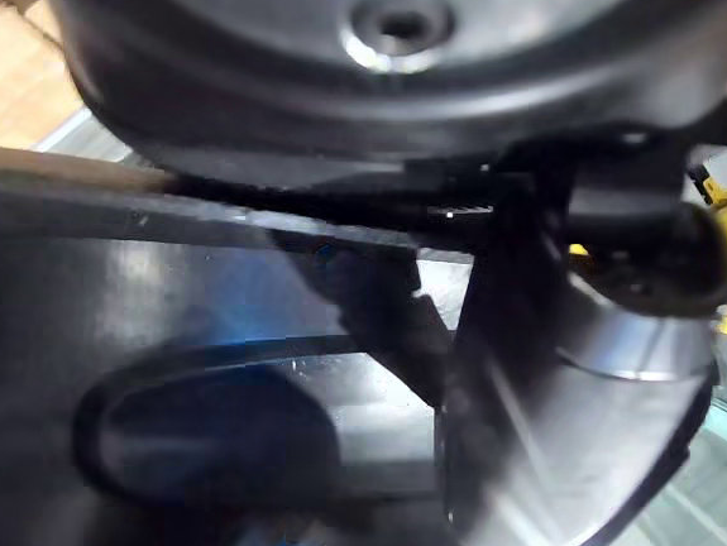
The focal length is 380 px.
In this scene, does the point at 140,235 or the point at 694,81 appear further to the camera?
the point at 140,235

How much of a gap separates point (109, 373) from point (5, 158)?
0.072m

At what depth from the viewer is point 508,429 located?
5.7 cm

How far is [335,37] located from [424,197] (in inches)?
1.23

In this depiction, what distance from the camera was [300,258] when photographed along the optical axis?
115 millimetres

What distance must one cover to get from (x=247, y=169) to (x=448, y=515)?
7.2 centimetres

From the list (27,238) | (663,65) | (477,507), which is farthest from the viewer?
(27,238)

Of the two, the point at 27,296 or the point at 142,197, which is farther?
the point at 27,296

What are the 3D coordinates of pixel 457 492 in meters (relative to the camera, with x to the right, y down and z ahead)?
(0.017, 0.040, 0.066)

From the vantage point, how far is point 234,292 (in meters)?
0.116

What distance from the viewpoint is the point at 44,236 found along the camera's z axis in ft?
0.338

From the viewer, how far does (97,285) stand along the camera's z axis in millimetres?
111

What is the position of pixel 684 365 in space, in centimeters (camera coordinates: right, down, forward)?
(4.1, 1.2, 4.5)

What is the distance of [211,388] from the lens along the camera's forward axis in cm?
12.8

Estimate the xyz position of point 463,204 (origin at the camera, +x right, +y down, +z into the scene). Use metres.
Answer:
(0.019, -0.012, 0.070)

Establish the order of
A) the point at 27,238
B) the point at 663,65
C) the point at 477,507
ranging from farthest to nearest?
the point at 27,238, the point at 477,507, the point at 663,65

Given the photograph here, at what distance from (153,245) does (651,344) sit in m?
0.114

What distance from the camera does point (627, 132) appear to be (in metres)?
0.049

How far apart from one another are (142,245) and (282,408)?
0.076 m

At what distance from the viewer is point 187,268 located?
0.366ft

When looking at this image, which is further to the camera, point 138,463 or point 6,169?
point 138,463

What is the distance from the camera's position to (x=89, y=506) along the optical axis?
0.488ft

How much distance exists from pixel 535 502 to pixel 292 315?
0.284 feet
